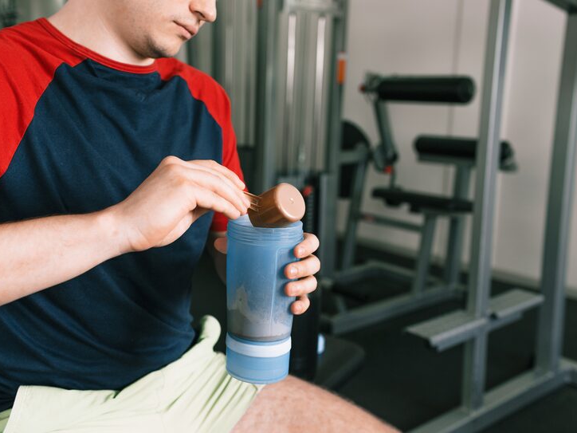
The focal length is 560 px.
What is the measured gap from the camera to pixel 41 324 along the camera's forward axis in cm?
86

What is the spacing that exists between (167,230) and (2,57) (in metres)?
0.42

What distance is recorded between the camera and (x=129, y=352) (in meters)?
0.93

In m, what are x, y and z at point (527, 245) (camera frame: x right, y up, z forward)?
(1.54, -0.18, 3.62)

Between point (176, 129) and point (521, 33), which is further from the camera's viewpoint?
point (521, 33)

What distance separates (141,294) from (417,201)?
2.42 m

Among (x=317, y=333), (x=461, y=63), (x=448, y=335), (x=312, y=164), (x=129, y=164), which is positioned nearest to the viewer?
(x=129, y=164)

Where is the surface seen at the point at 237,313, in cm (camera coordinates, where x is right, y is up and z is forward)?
(-7, -13, 72)

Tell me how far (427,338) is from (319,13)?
1.79 meters

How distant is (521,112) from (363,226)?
4.92 ft

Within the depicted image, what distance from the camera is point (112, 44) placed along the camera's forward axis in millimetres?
931

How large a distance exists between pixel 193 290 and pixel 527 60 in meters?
2.98

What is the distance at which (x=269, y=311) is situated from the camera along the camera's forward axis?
28.0 inches

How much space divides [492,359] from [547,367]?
29cm

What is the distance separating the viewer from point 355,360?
143 cm

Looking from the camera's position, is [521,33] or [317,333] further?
[521,33]

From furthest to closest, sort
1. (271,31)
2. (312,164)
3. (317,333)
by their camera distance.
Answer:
(312,164) → (271,31) → (317,333)

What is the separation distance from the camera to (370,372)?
2.47 m

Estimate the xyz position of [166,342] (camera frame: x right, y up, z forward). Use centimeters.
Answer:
(-22, -22, 98)

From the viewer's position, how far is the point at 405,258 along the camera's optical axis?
419 cm

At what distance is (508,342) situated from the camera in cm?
282

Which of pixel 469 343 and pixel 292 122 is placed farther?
pixel 292 122

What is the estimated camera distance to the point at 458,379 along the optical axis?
2.44 m
